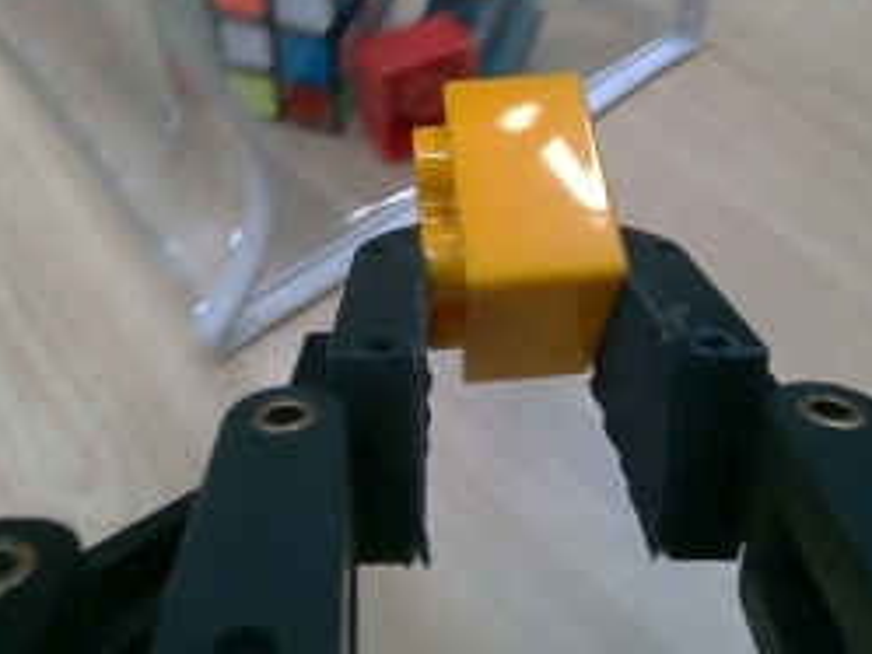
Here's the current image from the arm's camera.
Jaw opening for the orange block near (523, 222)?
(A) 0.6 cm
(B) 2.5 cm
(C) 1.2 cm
B
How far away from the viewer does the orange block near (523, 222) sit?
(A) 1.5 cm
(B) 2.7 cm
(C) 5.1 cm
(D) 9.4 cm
D
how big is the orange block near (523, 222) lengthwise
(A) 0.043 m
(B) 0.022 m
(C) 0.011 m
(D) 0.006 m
A
